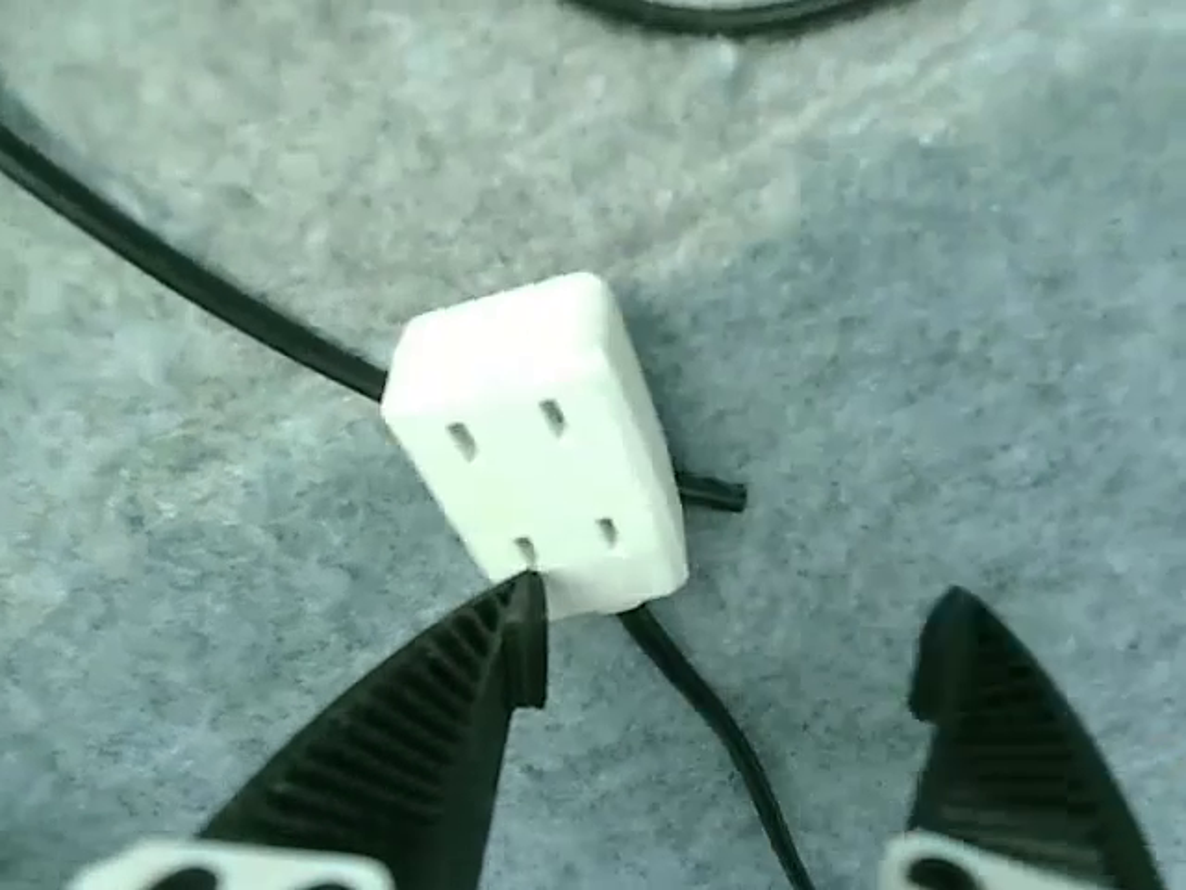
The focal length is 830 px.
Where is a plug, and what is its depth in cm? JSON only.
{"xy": [516, 397], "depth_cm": 10.8}
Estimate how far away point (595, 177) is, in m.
0.117
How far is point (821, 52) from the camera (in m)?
0.112
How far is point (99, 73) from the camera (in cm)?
10.7
